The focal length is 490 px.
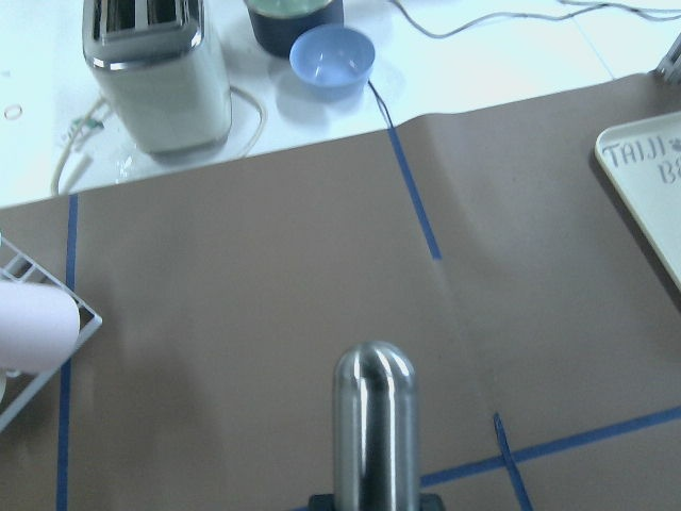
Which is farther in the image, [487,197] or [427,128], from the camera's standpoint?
[427,128]

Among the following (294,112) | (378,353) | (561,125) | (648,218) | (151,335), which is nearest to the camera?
(378,353)

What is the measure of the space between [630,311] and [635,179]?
6.95 inches

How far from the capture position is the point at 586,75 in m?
0.82

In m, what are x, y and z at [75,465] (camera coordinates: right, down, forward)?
(-0.251, 0.195, 0.464)

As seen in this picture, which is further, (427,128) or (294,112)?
(294,112)

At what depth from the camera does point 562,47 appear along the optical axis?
0.86 meters

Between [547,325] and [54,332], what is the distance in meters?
0.46

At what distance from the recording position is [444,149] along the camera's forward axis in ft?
2.05

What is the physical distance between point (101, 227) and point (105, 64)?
0.20 m

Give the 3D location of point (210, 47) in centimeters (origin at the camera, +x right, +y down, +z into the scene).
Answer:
(-16.6, -26.8, 62.9)

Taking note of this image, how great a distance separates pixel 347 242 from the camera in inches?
22.38

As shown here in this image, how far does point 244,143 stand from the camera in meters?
0.73

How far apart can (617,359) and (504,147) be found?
0.928 feet

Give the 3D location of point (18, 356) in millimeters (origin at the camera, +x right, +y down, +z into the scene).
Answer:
(-252, 76, 386)

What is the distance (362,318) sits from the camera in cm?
52.2

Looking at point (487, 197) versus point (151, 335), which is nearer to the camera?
point (151, 335)

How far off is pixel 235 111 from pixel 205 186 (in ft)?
0.67

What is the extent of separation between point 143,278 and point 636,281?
53.9cm

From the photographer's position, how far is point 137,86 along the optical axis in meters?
0.62

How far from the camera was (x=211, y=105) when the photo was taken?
2.194 ft

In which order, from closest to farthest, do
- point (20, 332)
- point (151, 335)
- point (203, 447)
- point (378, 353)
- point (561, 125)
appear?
point (378, 353) < point (20, 332) < point (203, 447) < point (151, 335) < point (561, 125)

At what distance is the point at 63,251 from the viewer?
58.0 centimetres
